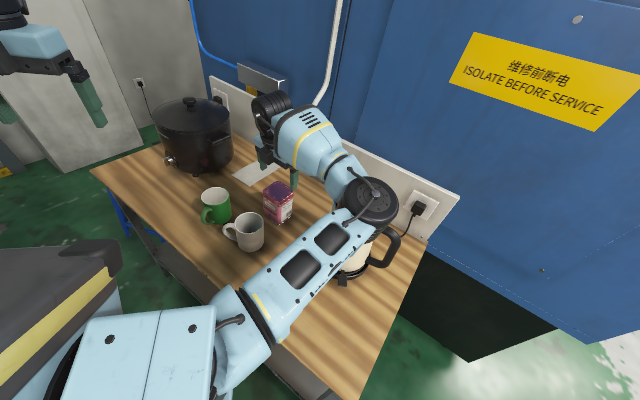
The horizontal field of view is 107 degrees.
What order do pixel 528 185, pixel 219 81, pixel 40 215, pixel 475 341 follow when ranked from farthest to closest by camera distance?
pixel 40 215 → pixel 475 341 → pixel 219 81 → pixel 528 185

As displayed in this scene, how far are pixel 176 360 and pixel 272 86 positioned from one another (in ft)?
2.933

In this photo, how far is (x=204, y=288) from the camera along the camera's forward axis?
113.7 centimetres

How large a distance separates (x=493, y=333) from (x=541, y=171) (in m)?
0.794

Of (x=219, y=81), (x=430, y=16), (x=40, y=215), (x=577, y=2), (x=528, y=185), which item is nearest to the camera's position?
(x=577, y=2)

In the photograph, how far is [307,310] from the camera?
0.621 meters

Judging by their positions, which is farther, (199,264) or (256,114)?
(199,264)

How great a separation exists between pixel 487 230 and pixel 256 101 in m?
0.781

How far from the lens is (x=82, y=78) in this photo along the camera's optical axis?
345 mm

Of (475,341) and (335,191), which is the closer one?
(335,191)

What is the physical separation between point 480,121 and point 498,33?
19.1cm

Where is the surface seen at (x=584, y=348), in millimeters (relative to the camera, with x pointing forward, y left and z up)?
(1458, -1607, -902)

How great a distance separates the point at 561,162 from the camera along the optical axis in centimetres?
57.6

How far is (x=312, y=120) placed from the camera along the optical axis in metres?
0.460

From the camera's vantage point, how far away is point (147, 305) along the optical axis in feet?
4.188

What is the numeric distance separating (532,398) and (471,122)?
60.16 inches

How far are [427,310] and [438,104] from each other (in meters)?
0.999

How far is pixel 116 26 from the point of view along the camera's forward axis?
6.113 ft

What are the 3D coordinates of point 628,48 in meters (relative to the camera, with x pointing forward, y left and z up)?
(0.438, -0.563, 0.276)

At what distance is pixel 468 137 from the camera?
661mm

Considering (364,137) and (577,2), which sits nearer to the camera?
(577,2)

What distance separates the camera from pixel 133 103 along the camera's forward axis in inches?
87.08

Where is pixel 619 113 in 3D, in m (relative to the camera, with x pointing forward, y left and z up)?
(0.484, -0.604, 0.175)
